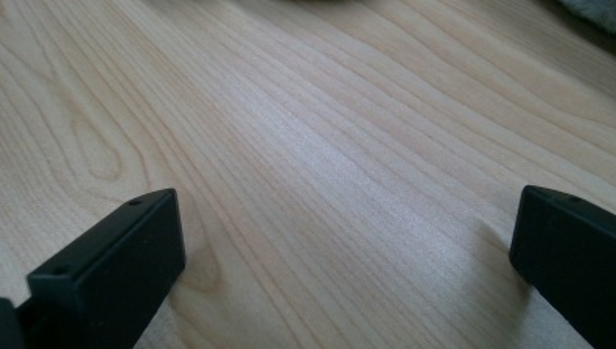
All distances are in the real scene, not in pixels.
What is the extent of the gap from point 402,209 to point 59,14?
0.16m

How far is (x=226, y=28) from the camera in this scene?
0.463 feet

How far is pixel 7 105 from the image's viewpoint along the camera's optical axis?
4.87 inches

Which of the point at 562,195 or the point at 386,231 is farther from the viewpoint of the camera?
the point at 386,231

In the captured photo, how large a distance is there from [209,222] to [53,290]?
0.174ft

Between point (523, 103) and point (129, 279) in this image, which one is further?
point (523, 103)

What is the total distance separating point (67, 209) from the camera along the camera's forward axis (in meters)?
0.10

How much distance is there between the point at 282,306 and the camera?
91 mm

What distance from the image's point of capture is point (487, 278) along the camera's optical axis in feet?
0.31

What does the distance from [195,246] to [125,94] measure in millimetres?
67

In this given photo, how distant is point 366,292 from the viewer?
93mm

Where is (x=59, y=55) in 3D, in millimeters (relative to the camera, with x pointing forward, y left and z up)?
(135, 98, 47)

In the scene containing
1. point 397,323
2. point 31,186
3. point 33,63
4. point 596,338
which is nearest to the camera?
point 596,338

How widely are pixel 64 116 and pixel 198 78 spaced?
48 mm

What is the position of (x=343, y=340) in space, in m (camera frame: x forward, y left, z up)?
(0.087, -0.009, -0.043)

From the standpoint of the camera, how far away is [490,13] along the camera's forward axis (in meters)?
0.14

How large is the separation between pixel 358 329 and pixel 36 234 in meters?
0.10

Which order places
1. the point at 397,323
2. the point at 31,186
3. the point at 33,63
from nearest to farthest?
the point at 397,323 → the point at 31,186 → the point at 33,63

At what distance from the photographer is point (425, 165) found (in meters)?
0.11

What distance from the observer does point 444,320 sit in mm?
89

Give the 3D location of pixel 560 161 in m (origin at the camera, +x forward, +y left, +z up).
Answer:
(0.110, -0.084, 0.004)

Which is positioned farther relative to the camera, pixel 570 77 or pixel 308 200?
pixel 570 77

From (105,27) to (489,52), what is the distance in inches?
6.21
